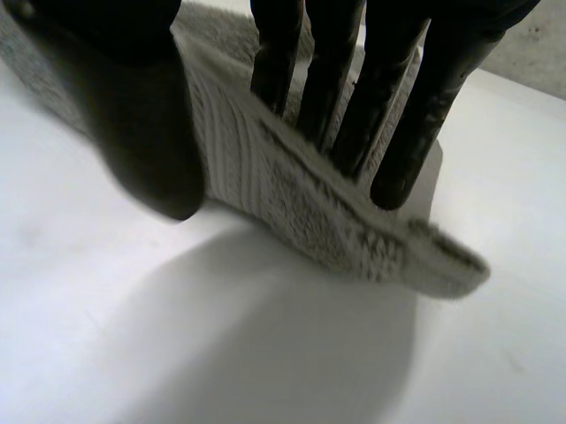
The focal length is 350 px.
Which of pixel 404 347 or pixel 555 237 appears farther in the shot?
pixel 555 237

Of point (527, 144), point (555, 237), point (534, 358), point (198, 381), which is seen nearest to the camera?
point (198, 381)

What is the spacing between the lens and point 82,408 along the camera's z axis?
0.101 metres

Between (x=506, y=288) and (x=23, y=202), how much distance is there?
0.220 meters

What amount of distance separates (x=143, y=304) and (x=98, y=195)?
5.8 cm

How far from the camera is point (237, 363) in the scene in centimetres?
11.7

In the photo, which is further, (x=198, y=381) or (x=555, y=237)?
(x=555, y=237)

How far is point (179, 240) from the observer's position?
14.3 cm

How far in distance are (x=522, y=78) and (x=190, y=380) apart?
0.695m

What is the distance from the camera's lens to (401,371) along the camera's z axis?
12.5 centimetres

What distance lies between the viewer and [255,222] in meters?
0.156

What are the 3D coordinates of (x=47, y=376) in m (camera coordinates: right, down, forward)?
(-0.071, 0.051, 0.105)

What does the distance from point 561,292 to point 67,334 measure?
0.213m

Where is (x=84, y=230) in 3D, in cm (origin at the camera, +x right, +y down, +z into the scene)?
(-8.0, 0.9, 14.2)

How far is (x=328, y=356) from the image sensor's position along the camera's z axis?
124mm

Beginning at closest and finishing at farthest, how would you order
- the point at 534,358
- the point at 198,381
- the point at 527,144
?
the point at 198,381
the point at 534,358
the point at 527,144

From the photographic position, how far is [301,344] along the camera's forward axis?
12.5cm

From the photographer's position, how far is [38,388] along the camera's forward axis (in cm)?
10.3

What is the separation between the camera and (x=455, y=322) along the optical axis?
14.3 cm

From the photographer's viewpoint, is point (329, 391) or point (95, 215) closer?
point (329, 391)

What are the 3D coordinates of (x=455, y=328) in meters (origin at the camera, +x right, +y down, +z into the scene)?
(0.071, 0.049, 0.141)

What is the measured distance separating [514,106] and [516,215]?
0.295 meters

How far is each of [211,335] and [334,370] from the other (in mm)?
45
